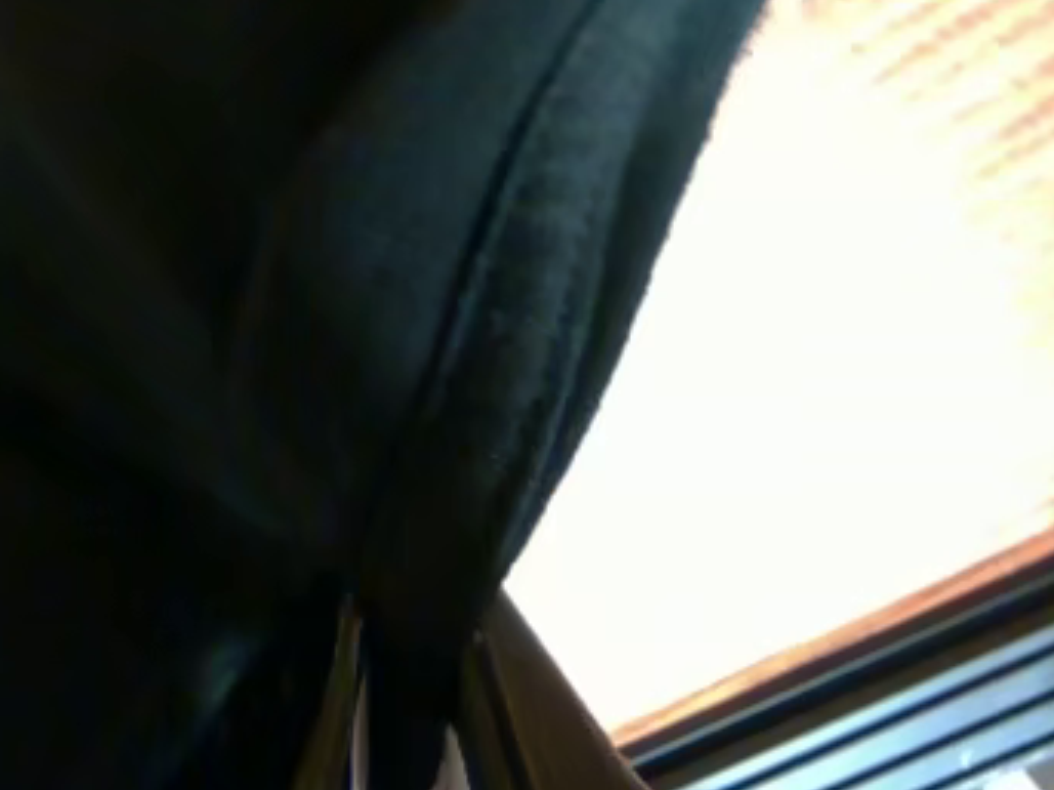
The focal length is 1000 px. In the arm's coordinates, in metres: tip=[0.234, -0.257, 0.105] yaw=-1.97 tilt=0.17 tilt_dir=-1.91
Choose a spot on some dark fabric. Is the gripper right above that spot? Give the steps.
Dark fabric: pixel (213, 13)
Where the gripper would land: (317, 229)
Error right in the picture ≈ -0.015 m
Error up in the picture ≈ 0.035 m
Picture right, in the arm's axes = (cos(yaw), sin(yaw)) = (cos(-1.97), sin(-1.97)) = (-0.389, -0.921)
Picture up, in the arm's axes = (-sin(yaw), cos(yaw)) = (0.921, -0.389)
Move = error right · picture right + error up · picture up = -0.015 · (-0.389, -0.921) + 0.035 · (0.921, -0.389) = (0.038, 0.000) m
New position = tip + move = (0.234, -0.257) + (0.038, 0.000) = (0.272, -0.257) m
Distance to move = √(0.038² + 0.000²) = 0.038 m
Lined up (within 0.02 m)? 0.038 ≥ 0.02, so no
